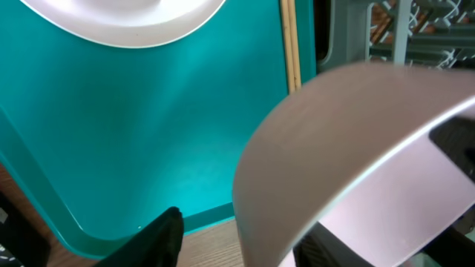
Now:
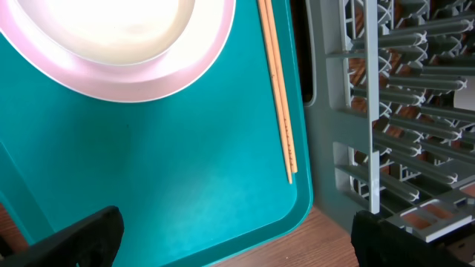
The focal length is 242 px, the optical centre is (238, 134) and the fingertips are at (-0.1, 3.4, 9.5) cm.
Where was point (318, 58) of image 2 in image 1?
[338, 5]
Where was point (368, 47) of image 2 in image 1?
out of view
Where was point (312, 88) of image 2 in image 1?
[328, 43]
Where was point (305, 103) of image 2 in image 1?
[318, 60]
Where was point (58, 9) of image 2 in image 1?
out of view
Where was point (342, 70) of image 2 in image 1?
[365, 18]
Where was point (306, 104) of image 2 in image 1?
[320, 62]
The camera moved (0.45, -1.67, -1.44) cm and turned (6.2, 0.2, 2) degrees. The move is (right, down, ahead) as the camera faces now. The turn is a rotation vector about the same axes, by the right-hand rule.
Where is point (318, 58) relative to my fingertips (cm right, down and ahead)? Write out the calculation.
In image 1: (338, 5)
Lens distortion: small
Without the rotation = (338, 5) rotated by (-6.2, -0.2, -2) degrees = (328, 34)
Shift in y = 34 - 58 = -24 px
Pixels from centre = 34 - 134 = -100 px
Depth = (focal length * move down - pixels from centre * move ahead) / shift = (242 * (-1.67) - (-100) * (-1.44)) / (-24) = (-404.14 - 144) / (-24) = -548.14 / (-24) = 22.8 cm
Right of the camera = (x - centre x) * depth / focal length = (318 - 238) * 22.8 / 242 = 7.5 cm
Down from the camera = (y - centre y) * depth / focal length = (58 - 134) * 22.8 / 242 = -7.2 cm
From the fingertips = (right, down, depth) - fingertips = (7.5, -7.2, 22.8) - (-0.1, 3.4, 9.5) = (7.6, -10.6, 13.3) cm
If I closed now, would that point be between the fingertips? no
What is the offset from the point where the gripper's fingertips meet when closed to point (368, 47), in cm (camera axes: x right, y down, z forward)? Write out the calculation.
In image 1: out of view, so can't triangulate
Depth ≈ 17.4 cm
Right of the camera ≈ 9.5 cm
Down from the camera ≈ -6.3 cm
From the fingertips = (right, down, depth) - fingertips = (9.5, -6.3, 17.4) - (-0.1, 3.4, 9.5) = (9.6, -9.7, 7.9) cm
If I closed now, would that point be between the fingertips? no
